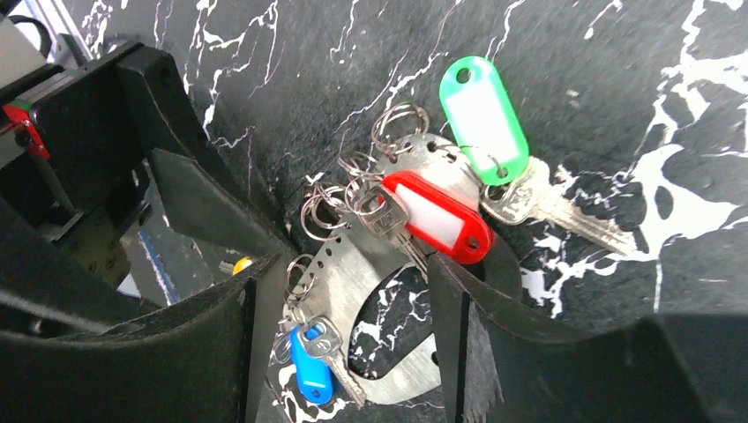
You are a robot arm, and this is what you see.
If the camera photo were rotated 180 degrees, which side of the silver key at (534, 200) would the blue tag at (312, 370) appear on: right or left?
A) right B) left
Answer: A
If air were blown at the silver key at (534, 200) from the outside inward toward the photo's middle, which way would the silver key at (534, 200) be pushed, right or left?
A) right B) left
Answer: B
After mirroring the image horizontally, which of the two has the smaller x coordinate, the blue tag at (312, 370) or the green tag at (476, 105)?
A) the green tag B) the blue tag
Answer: A
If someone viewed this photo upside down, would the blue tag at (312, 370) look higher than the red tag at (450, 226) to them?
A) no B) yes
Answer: B
